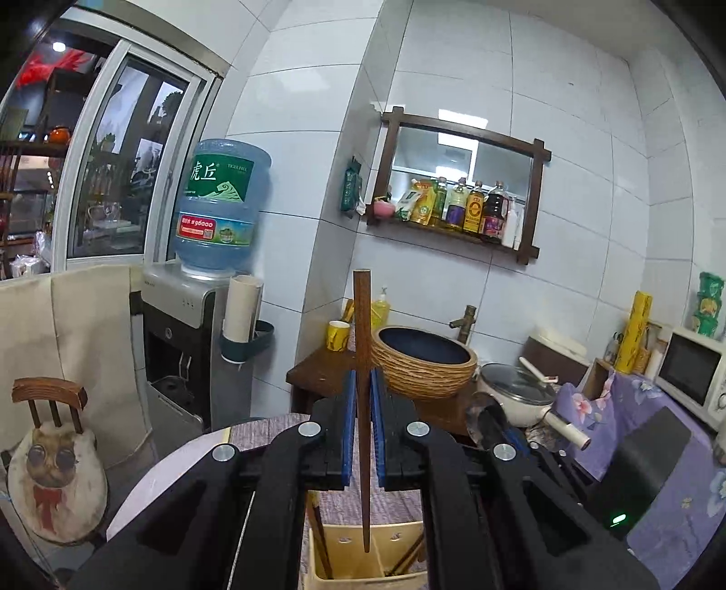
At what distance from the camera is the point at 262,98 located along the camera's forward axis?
31.37 inches

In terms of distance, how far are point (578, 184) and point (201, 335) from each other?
157.8 cm

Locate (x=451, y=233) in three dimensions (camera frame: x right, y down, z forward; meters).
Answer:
(0.340, -0.278, 1.017)

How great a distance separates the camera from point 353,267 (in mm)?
1226

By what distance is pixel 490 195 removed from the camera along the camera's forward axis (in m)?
0.95

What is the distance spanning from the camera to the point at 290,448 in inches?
2.71

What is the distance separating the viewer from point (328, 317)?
110.9 cm

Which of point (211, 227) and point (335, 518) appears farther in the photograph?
point (211, 227)

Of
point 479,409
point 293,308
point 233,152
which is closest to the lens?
point 479,409

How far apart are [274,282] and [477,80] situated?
4.344ft

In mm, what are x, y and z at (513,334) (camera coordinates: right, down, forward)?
(658, 131, 1096)

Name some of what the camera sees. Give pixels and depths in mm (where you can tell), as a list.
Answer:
- dark wooden chopstick [362,318]
- microwave [692,377]
- yellow cup [338,335]: 1094 mm
- water dispenser [191,345]
- lidded white pot [517,393]: 698 mm
- pale yellow utensil holder [338,540]: 222 mm

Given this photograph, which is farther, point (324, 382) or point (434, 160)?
point (434, 160)

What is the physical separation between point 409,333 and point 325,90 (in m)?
0.97

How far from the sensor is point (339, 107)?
74.2 cm

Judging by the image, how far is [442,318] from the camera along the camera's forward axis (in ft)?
3.81

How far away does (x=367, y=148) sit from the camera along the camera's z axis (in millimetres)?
1016

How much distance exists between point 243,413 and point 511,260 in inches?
49.34
